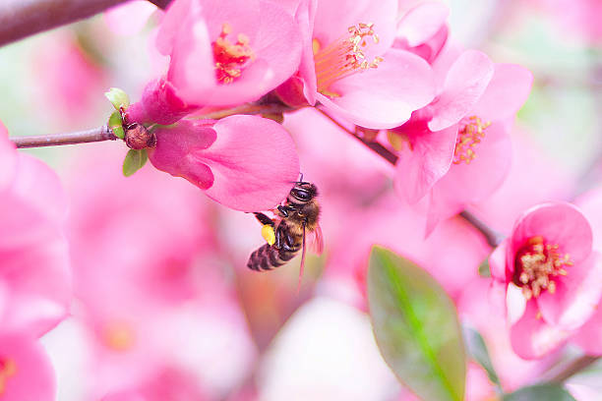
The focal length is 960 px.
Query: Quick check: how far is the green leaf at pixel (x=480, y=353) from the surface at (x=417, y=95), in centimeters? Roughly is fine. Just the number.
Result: 5
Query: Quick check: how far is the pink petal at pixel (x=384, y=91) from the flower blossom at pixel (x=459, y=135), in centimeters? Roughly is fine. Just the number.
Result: 2
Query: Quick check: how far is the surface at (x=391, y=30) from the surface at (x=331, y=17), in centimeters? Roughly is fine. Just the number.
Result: 1
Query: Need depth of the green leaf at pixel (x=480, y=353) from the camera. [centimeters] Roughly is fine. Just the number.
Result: 16
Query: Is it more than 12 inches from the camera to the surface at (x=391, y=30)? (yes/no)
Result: No
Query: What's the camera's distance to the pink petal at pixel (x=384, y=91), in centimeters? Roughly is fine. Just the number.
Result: 14
